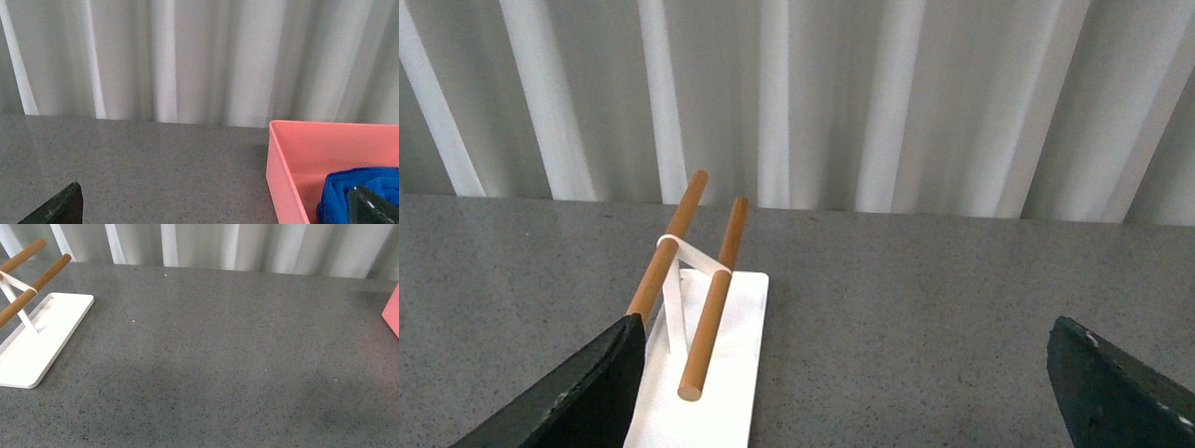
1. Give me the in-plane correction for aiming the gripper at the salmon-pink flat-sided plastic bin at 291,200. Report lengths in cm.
12 to the right, then 21 down
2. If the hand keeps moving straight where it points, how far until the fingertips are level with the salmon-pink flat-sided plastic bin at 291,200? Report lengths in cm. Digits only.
21
